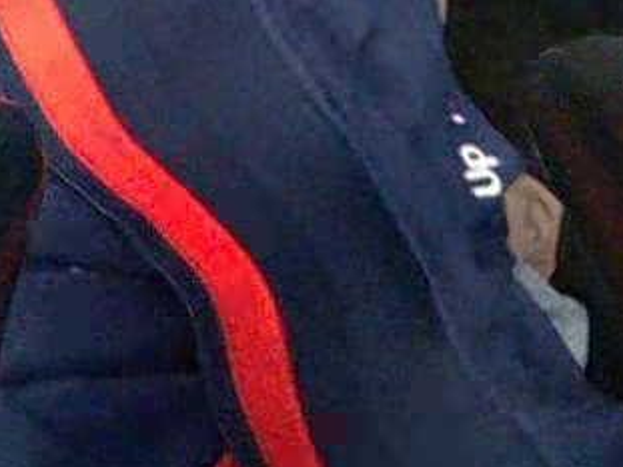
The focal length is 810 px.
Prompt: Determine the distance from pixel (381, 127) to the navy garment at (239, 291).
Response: 4.0 centimeters

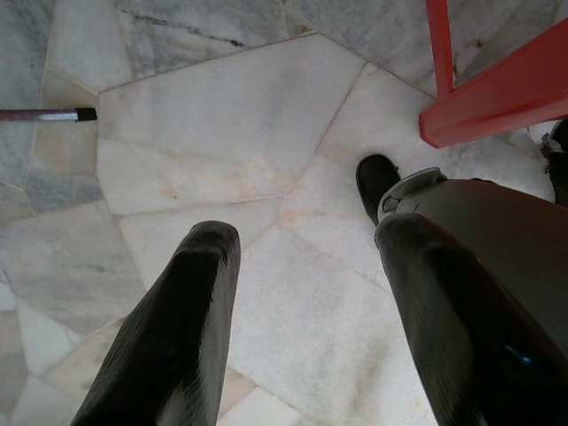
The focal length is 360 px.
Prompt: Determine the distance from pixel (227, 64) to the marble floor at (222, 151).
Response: 14.9 centimeters

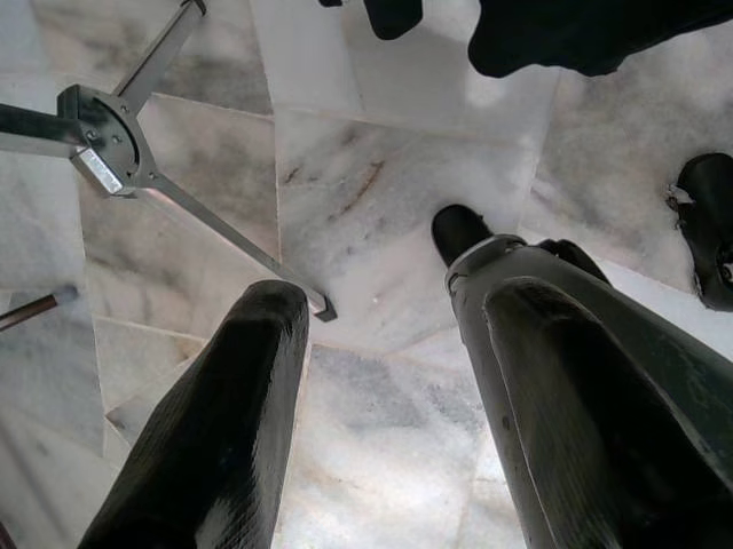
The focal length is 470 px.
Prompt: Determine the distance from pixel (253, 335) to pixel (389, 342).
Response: 60.4 centimeters

